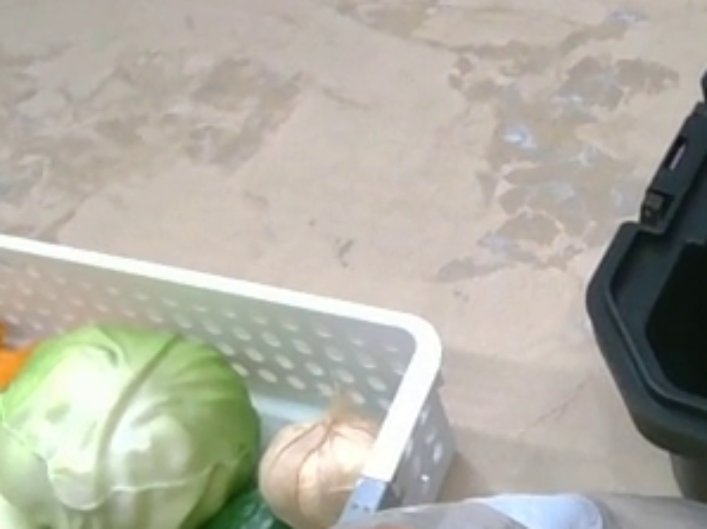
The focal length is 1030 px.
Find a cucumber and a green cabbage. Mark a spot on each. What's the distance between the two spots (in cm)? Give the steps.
Cucumber: at (247, 515), depth ≈ 39.5 cm
Green cabbage: at (122, 423), depth ≈ 36.6 cm
Difference in the image plane ≈ 5.3 cm
Depth difference = 39.5 - 36.6 = 2.9 cm
Total distance = sqrt(difference in the image plane^2 + depth difference^2) = sqrt(5.3^2 + 2.9^2) = 6.0 cm
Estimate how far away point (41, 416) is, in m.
0.365
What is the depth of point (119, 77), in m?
0.636
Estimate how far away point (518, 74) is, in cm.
56.6
